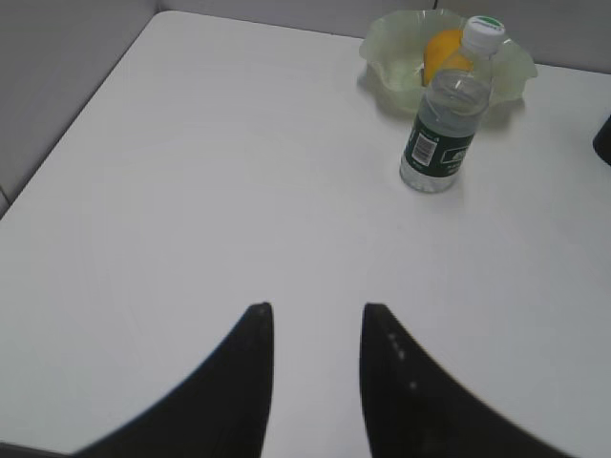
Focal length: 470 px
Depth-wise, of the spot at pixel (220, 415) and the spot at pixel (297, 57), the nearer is the spot at pixel (220, 415).
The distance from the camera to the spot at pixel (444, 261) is 42.8 cm.
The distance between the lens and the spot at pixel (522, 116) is 58.9 cm.
